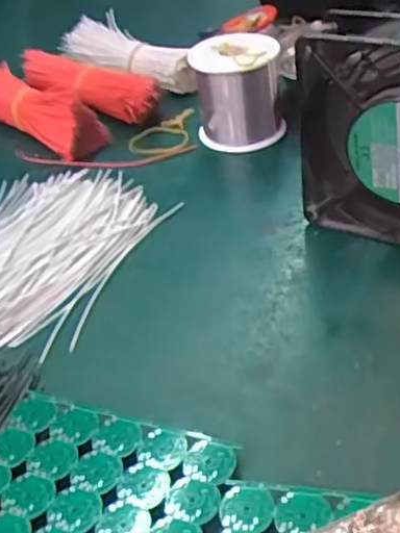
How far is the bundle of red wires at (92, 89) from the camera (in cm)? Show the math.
Endpoints: (23, 72), (156, 104)
Physical size: about 11.7 cm
Size in the image = sqrt((156 - 23)^2 + (104 - 72)^2) = 137 px
Focal length: about 660 px
Depth = focal length * physical size / size in the image = 660 * 11.7 / 137 = 56.4 cm
